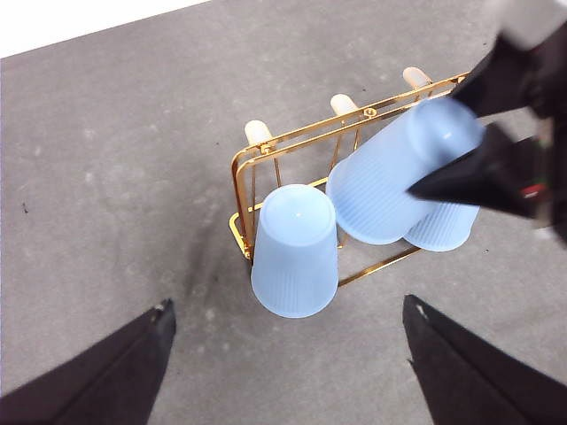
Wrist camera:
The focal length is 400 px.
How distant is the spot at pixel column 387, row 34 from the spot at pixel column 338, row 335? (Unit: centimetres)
About 48.4 centimetres
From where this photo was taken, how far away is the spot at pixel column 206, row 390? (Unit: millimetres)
About 373 millimetres
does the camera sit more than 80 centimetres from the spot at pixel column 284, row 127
No
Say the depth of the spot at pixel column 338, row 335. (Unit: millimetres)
About 401 millimetres
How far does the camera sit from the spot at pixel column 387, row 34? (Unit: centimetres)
About 64.3 centimetres
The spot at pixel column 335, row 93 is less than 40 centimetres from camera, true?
No
